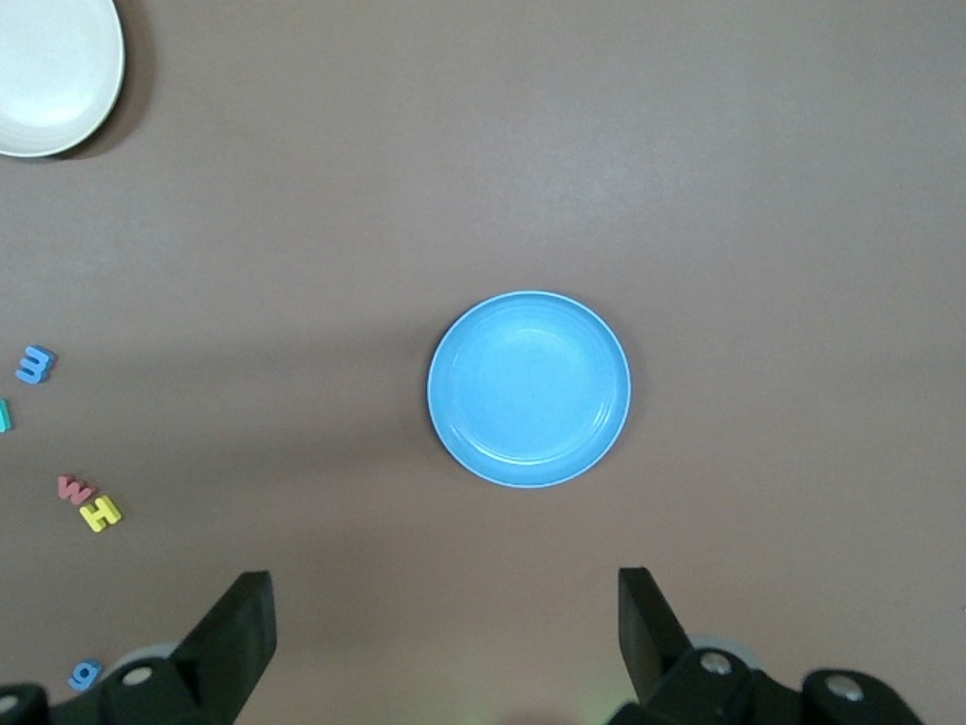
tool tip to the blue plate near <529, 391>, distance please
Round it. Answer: 43 cm.
